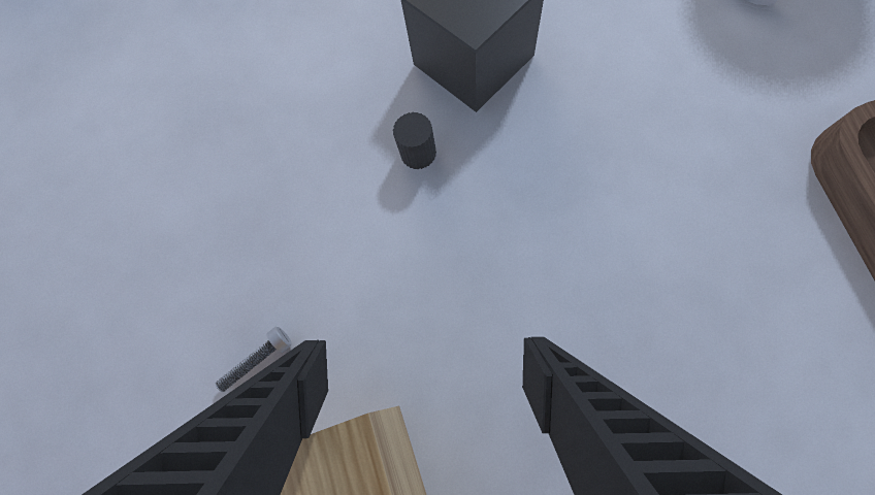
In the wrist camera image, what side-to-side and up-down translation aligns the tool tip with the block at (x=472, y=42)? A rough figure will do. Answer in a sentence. You'd go 1 inch to the right and 5 inches up.
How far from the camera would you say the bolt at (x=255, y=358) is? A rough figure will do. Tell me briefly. 8 inches, roughly.
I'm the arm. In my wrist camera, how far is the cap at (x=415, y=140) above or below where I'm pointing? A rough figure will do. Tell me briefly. 3 inches up in the wrist view.
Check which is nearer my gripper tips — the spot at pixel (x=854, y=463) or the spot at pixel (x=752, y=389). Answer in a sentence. The closer one is the spot at pixel (x=752, y=389).
